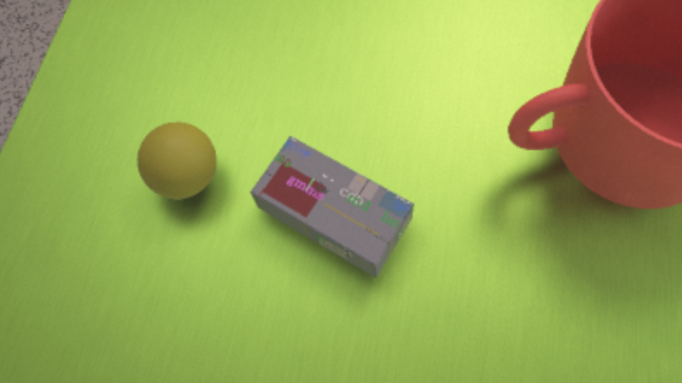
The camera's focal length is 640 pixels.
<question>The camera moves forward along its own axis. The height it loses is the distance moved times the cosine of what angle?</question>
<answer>21 degrees.</answer>
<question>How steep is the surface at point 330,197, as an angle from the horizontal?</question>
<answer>0 degrees.</answer>
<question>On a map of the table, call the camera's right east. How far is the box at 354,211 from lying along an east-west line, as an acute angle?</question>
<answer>32 degrees.</answer>
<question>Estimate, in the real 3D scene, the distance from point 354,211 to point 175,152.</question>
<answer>4 inches.</answer>
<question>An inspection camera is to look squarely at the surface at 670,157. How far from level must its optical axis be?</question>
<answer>1 degree.</answer>
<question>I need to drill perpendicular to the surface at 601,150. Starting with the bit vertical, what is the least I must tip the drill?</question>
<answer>87 degrees.</answer>
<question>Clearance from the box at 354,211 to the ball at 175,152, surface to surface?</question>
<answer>1 inch.</answer>
